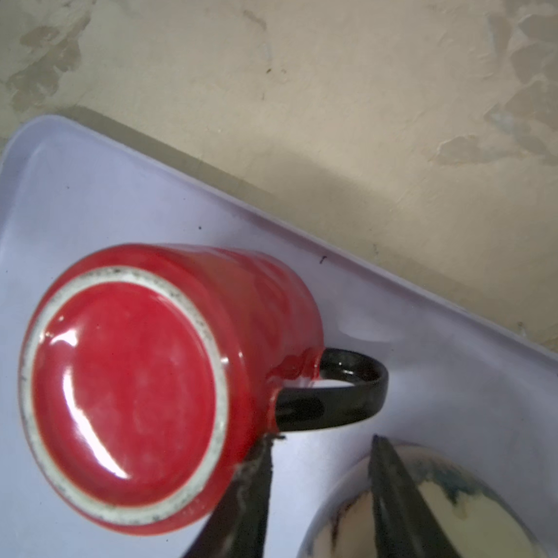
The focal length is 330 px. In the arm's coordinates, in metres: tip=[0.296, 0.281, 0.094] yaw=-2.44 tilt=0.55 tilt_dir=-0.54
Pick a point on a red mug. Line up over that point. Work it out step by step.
Red mug: at (173, 346)
Where the gripper would land: (346, 388)
Offset right in the picture ≈ -0.035 m
Offset up in the picture ≈ 0.032 m
Picture right, in the arm's axes = (cos(yaw), sin(yaw)) = (cos(-2.44), sin(-2.44)) = (-0.764, -0.645)
Picture up, in the arm's axes = (-sin(yaw), cos(yaw)) = (0.645, -0.764)
Move = offset right × picture right + offset up × picture up = -0.035 × (-0.764, -0.645) + 0.032 × (0.645, -0.764) = (0.047, -0.002) m
Goal = tip + move = (0.296, 0.281) + (0.047, -0.002) = (0.343, 0.279) m
Length of the move = √(0.047² + (-0.002)²) = 0.047 m
Already lined up (within 0.02 m)? 0.047 ≥ 0.02, so no
